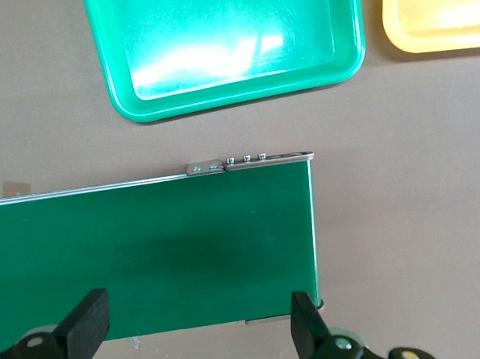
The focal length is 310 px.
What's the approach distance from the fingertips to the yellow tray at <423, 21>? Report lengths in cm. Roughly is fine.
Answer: About 18 centimeters
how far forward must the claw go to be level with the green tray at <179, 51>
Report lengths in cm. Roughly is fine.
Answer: About 17 centimeters
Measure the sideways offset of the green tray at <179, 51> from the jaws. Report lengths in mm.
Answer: Left by 33 millimeters
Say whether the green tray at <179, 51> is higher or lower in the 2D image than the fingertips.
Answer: Higher
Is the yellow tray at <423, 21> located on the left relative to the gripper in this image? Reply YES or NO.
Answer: NO
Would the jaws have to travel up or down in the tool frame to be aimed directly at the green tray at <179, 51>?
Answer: Up
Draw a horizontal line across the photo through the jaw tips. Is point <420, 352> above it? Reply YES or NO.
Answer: NO
